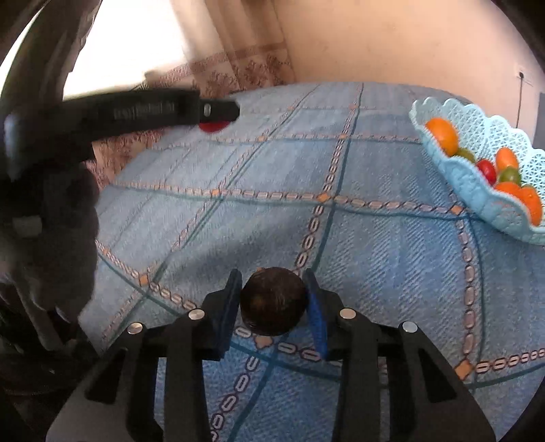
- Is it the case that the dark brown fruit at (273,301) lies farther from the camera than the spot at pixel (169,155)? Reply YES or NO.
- NO
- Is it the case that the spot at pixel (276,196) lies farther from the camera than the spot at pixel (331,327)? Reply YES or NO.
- YES
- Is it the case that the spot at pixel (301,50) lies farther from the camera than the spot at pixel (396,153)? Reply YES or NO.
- YES
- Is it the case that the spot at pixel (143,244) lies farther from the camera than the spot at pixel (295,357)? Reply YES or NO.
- YES
